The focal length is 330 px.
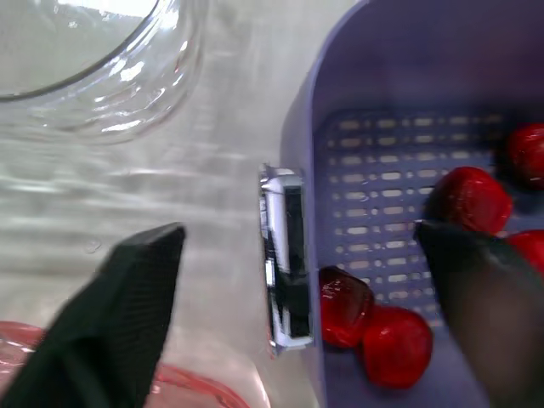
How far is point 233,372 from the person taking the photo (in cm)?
14.0

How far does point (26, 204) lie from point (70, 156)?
0.083 ft

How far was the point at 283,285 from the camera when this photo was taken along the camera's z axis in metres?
0.08

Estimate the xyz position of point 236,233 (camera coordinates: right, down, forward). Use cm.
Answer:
(-1.6, 1.3, 14.2)

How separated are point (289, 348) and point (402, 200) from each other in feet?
0.30

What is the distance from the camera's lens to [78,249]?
5.30 inches

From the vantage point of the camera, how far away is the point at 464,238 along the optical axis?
0.08m

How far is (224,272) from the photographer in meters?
0.14

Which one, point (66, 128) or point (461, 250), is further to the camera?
point (66, 128)

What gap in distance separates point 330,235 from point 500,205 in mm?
69

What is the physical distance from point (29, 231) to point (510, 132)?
0.22m

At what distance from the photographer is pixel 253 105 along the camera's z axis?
14.3 centimetres

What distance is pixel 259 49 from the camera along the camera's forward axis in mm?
143

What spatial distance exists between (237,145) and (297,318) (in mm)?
82

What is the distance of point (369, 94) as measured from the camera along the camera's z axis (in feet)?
0.46

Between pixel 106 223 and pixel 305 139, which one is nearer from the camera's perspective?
pixel 305 139

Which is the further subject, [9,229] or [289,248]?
[9,229]

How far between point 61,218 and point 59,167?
21 millimetres

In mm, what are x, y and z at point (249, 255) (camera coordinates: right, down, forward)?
(-11, 22, 142)

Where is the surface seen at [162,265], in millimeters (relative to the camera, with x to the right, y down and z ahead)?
(-27, 15, 80)

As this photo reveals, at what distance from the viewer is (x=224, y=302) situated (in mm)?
140
